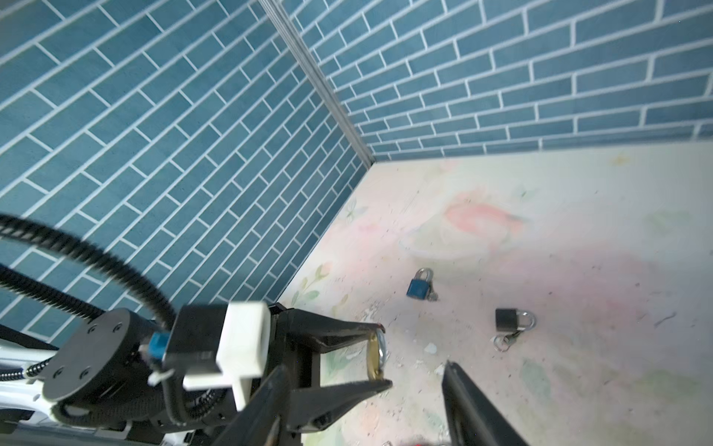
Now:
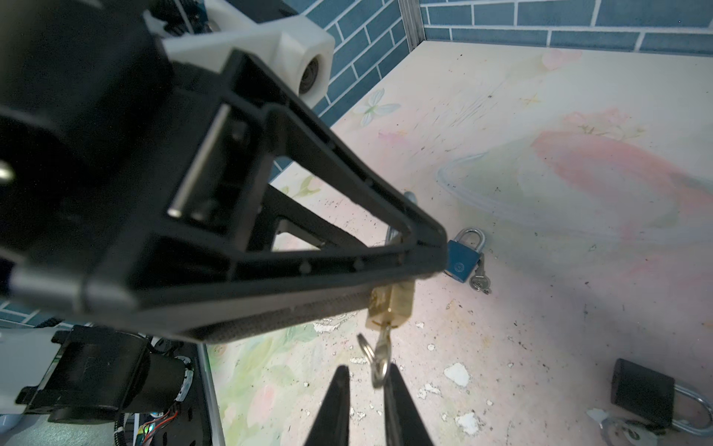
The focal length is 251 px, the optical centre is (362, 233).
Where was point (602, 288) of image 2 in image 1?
[486, 279]
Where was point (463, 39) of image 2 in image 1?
[397, 158]
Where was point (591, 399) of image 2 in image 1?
[490, 333]
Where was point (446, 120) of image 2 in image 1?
[397, 210]
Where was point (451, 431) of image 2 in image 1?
[433, 378]
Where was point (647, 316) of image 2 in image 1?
[506, 286]
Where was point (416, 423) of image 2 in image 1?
on the gripper
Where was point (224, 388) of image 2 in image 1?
hidden
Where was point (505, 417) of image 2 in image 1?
[456, 359]
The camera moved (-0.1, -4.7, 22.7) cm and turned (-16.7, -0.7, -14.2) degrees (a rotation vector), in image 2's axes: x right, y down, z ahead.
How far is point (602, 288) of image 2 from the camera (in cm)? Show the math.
Match in image 1: (486, 279)
Lens distortion: small
Corrected for the turn = (486, 279) rotated by (16.7, 0.7, 14.2) degrees = (481, 235)
Parallax in x = 481 - 602 = -121 px
Pixels from centre = 481 - 362 = 119 px
Depth = (focal length * move right - pixels from centre * move ahead) / parallax = (251 * (-0.1) - 119 * 22.7) / (-121) = (-25.1 - 2701.3) / (-121) = -2726.4 / (-121) = 22.5 cm
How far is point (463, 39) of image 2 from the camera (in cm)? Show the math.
Match in image 1: (397, 158)
Lens distortion: small, but non-square pixels can throw off triangulation
Depth by eye ~ 56.5 cm
